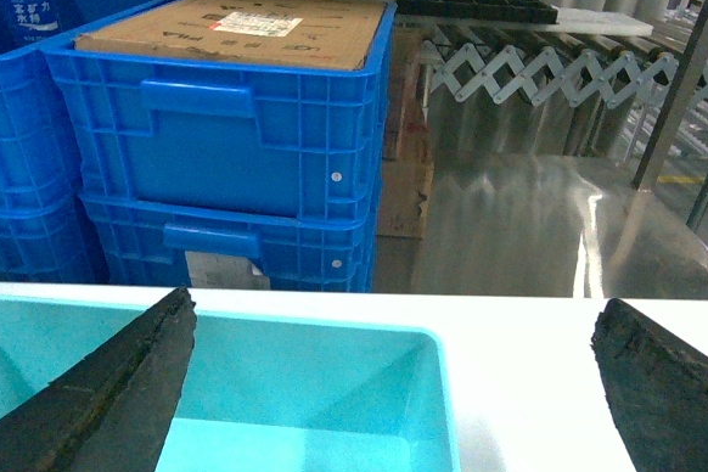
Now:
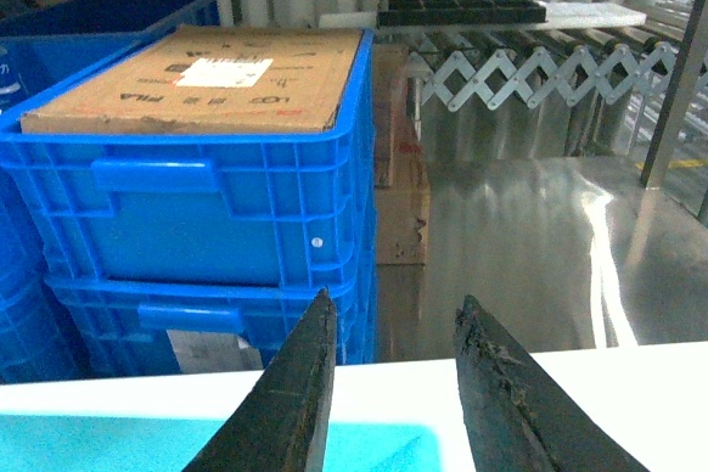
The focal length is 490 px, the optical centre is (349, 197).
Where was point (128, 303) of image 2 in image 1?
[153, 223]
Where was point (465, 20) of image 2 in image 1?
[478, 14]
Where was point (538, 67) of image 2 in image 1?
[545, 66]
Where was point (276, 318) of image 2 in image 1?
[291, 246]
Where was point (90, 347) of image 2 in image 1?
[111, 266]
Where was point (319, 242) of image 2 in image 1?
[338, 177]
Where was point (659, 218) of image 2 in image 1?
[648, 218]
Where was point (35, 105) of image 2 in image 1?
[87, 30]
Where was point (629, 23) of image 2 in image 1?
[636, 33]
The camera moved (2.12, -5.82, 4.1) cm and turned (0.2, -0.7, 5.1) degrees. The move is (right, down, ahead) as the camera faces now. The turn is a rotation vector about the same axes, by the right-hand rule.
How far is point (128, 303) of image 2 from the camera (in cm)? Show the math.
In image 1: (153, 223)
Lens distortion: small
Corrected for the turn = (153, 223) rotated by (-0.2, 0.7, -5.1) degrees = (163, 242)
Shift in y = 242 - 303 = -61 px
Pixels from centre = 242 - 197 = 45 px
Depth = (focal length × move down - pixels from centre × move ahead) / shift = (490 × (-5.82) - 45 × 4.1) / (-61) = (-2851.8 - 184.5) / (-61) = -3036.3 / (-61) = 49.8 cm
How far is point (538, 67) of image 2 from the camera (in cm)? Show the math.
In image 1: (545, 66)
Lens distortion: small
Corrected for the turn = (545, 66) rotated by (-0.2, 0.7, -5.1) degrees = (539, 50)
Shift in y = 50 - 67 = -17 px
Pixels from centre = 50 - 197 = -147 px
Depth = (focal length × move down - pixels from centre × move ahead) / shift = (490 × (-5.82) - (-147) × 4.1) / (-17) = (-2851.8 - (-602.7)) / (-17) = -2249.1 / (-17) = 132.3 cm
